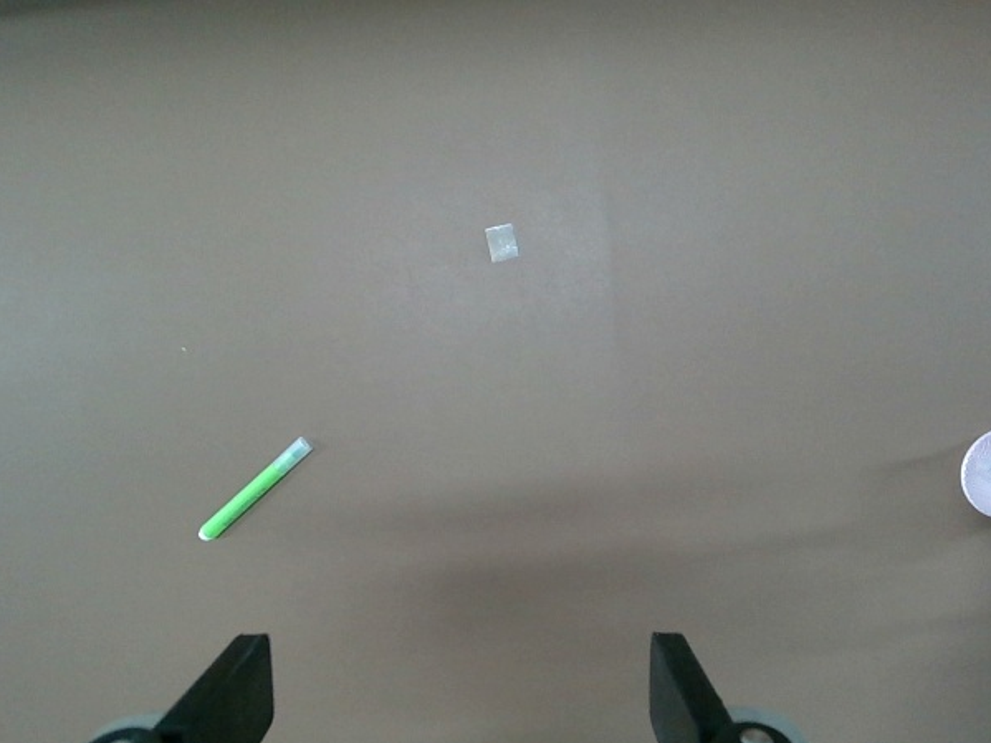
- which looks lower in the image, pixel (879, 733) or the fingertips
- pixel (879, 733)
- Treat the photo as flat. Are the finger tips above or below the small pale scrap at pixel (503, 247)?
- below
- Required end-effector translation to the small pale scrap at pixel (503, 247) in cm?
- right 1.0 centimeters / up 16.4 centimeters / forward 41.2 centimeters
